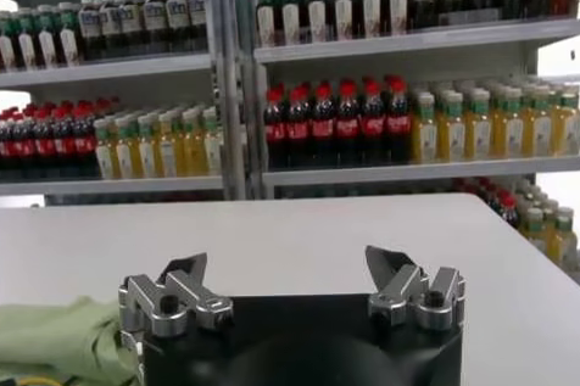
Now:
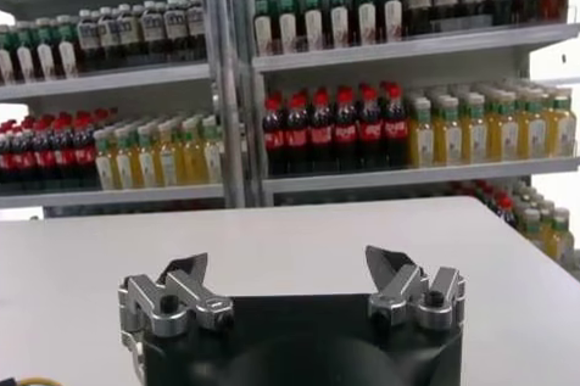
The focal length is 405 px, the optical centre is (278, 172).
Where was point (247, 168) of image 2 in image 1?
[248, 161]
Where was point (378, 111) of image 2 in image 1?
[381, 105]
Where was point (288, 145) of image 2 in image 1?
[288, 138]
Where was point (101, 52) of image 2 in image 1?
[103, 41]
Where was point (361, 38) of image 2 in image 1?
[365, 30]
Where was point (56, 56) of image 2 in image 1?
[57, 44]
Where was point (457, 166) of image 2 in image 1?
[460, 162]
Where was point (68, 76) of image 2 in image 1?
[70, 64]
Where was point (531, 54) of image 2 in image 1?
[540, 49]
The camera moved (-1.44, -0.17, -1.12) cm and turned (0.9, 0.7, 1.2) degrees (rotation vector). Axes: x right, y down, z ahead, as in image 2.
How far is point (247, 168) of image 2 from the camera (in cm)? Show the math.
Match in image 1: (248, 161)
Lens distortion: small
With the camera's turn undone = (248, 161) rotated by (-0.9, -0.7, -1.2) degrees = (243, 168)
Parallax in x = 243 - 247 = -4 px, too small to triangulate
Depth ≈ 114.8 cm
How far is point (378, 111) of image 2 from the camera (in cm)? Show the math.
Match in image 1: (381, 105)
Lens distortion: small
With the camera's turn undone = (381, 105) rotated by (-0.9, -0.7, -1.2) degrees = (374, 110)
Parallax in x = 374 - 378 = -4 px, too small to triangulate
Depth ≈ 115.7 cm
